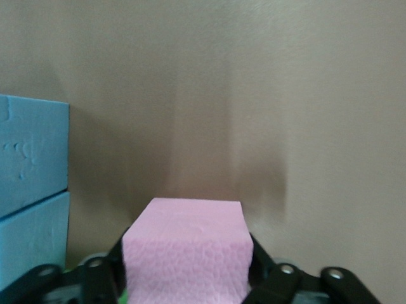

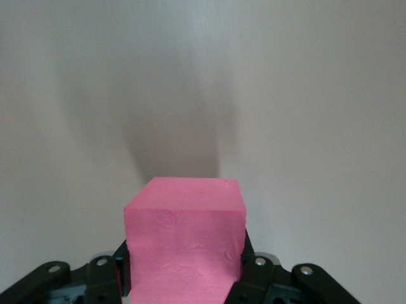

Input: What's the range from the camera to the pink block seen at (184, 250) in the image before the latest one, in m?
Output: 0.110
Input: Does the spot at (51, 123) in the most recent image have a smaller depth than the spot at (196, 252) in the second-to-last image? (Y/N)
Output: N
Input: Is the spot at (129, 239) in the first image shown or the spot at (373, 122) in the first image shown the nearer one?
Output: spot at (129, 239) in the first image shown
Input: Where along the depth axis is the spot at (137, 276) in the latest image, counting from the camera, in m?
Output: 0.125
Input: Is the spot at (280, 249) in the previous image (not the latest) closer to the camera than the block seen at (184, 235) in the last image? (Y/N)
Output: N
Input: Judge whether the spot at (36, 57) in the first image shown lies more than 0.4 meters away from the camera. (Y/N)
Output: N
